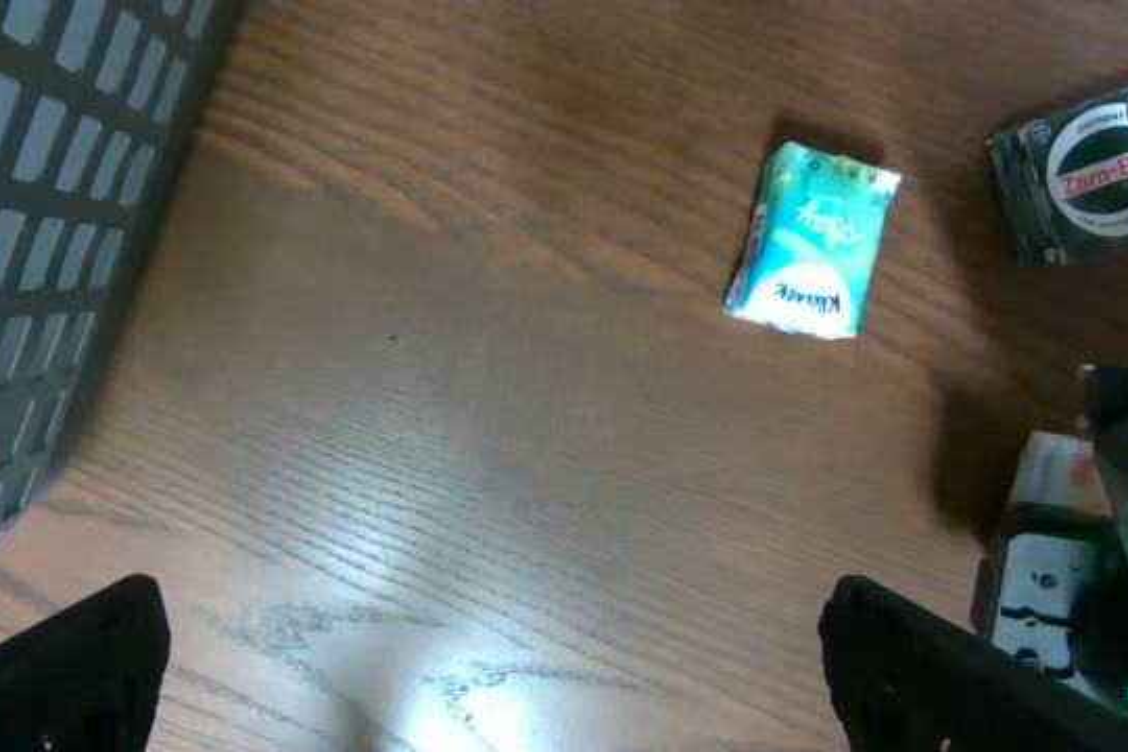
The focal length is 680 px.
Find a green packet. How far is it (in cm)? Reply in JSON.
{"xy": [1070, 157], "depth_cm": 28.6}
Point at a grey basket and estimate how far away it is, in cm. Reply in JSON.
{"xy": [7, 107], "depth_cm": 18.2}
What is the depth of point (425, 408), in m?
0.329
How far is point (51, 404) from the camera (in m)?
0.279
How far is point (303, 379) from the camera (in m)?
0.330
